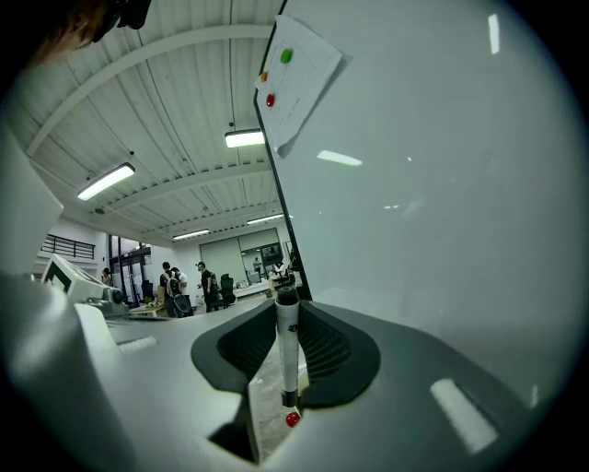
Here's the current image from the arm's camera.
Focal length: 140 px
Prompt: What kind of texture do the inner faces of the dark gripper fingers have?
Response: Ridged, with parallel ribs

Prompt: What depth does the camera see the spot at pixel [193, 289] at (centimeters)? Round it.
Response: Roughly 358cm.

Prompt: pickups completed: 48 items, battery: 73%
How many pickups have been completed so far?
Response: 48 items

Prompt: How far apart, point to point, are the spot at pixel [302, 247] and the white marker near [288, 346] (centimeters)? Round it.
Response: Roughly 17cm.

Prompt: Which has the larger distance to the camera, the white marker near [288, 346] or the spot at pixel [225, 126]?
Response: The spot at pixel [225, 126].

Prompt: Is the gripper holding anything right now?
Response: Yes, it has a white marker with dark ends between its fingers.

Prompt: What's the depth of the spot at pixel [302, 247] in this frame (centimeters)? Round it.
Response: Roughly 25cm.

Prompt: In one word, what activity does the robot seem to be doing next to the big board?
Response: Tidying

